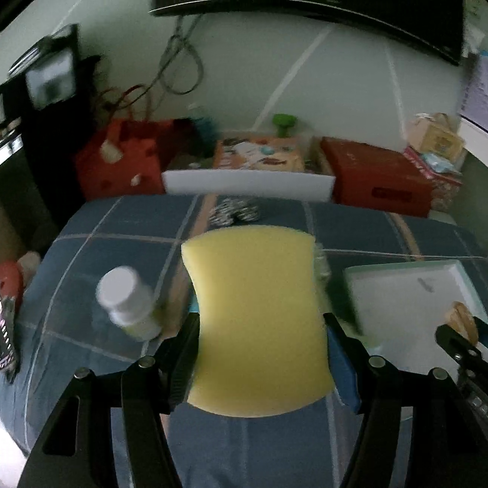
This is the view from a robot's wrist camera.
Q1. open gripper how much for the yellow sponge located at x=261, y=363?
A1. about 2.2 inches

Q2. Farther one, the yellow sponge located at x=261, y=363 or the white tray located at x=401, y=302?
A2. the white tray

